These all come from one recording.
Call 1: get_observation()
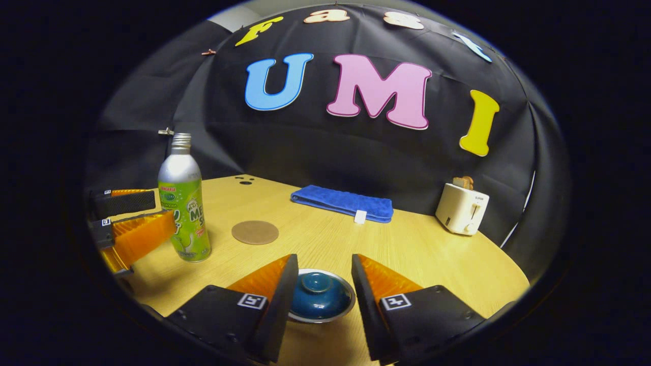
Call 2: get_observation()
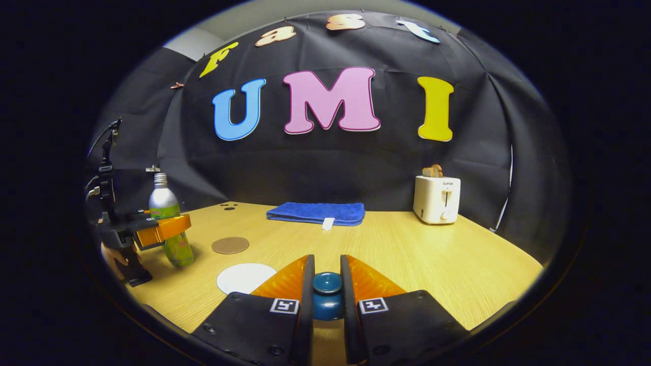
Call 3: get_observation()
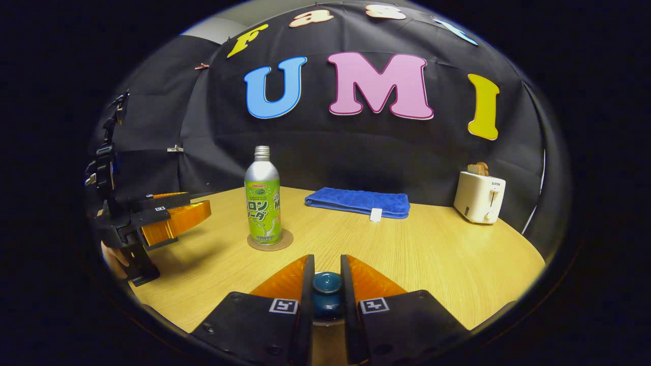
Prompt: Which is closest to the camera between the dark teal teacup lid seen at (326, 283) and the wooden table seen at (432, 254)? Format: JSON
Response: {"result": "dark teal teacup lid"}

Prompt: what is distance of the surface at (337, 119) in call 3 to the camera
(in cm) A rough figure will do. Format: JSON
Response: {"result_cm": 49}

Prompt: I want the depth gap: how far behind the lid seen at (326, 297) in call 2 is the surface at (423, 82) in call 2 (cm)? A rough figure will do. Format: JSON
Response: {"result_cm": 28}

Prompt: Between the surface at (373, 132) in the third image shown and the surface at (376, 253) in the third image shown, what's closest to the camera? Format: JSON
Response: {"result": "surface at (376, 253) in the third image shown"}

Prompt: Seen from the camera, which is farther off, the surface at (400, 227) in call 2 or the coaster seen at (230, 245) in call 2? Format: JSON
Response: {"result": "surface at (400, 227) in call 2"}

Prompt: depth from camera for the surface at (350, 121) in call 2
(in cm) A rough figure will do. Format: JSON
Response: {"result_cm": 49}

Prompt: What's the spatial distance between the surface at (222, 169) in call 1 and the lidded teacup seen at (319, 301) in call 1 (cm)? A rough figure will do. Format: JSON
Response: {"result_cm": 83}

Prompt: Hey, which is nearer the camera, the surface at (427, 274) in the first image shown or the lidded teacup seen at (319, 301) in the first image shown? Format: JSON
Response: {"result": "lidded teacup seen at (319, 301) in the first image shown"}

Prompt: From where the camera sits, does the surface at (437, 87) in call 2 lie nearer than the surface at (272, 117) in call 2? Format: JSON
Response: {"result": true}

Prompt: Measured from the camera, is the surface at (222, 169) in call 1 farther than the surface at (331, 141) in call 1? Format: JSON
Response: {"result": true}

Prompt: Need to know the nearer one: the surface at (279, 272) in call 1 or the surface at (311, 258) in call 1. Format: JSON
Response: {"result": "surface at (279, 272) in call 1"}

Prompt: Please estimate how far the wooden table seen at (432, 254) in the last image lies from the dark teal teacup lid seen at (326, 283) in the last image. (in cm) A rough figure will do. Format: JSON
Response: {"result_cm": 21}

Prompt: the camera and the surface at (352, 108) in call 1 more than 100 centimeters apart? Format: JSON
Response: {"result": false}

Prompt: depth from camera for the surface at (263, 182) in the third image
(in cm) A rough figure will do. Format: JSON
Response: {"result_cm": 22}

